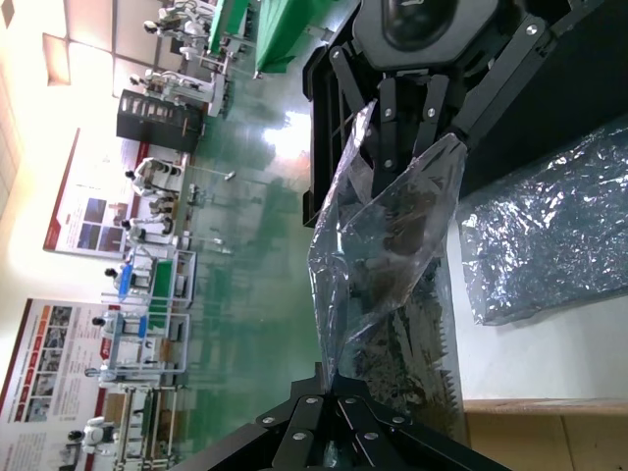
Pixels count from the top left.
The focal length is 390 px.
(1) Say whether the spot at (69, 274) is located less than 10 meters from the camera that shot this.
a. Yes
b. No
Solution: a
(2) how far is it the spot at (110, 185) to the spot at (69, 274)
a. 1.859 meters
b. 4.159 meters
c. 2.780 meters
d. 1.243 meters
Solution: a
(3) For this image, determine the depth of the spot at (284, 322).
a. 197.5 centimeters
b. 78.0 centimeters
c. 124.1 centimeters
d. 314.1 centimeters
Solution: d
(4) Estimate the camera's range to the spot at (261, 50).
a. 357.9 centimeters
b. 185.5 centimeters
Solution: b
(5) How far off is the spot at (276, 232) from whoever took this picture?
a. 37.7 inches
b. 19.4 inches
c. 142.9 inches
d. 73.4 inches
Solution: c
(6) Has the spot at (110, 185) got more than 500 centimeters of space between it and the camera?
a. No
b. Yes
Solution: b
